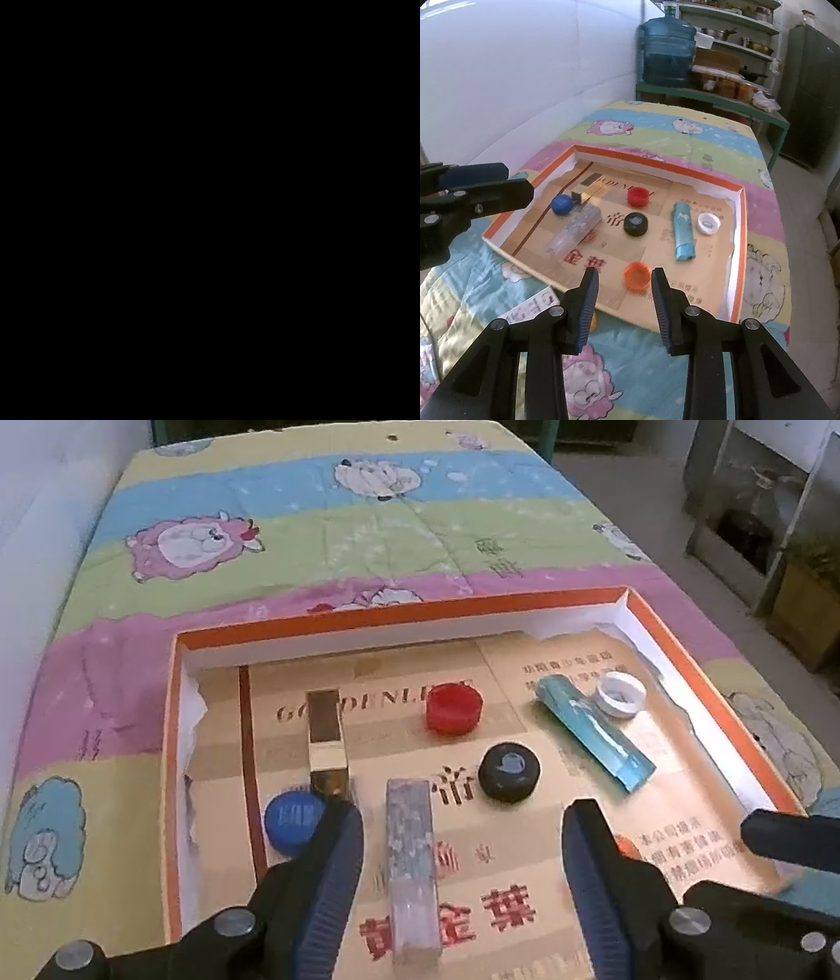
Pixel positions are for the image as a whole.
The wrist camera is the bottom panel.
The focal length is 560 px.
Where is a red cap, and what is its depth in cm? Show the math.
Location: (453, 710)
Endpoints: (423, 710), (482, 710)
Span in pixels = 482 - 423 = 59 px
Physical span ≈ 3.1 cm
Depth = focal length · physical span / span in pixels = 560 · 3.1 / 59 = 29.4 cm
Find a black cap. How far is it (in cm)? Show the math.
Location: (508, 772)
Endpoints: (497, 801), (522, 744)
Span in pixels = √((522 - 497)² + (801 - 744)²) = 62 px
Physical span ≈ 3.2 cm
Depth = focal length · physical span / span in pixels = 560 · 3.2 / 62 = 28.9 cm
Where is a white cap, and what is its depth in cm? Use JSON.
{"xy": [621, 692], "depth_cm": 33.5}
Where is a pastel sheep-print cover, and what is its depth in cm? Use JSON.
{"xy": [381, 508], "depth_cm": 48.8}
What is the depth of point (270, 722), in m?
0.289
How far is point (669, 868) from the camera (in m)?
0.254
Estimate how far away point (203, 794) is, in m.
0.245
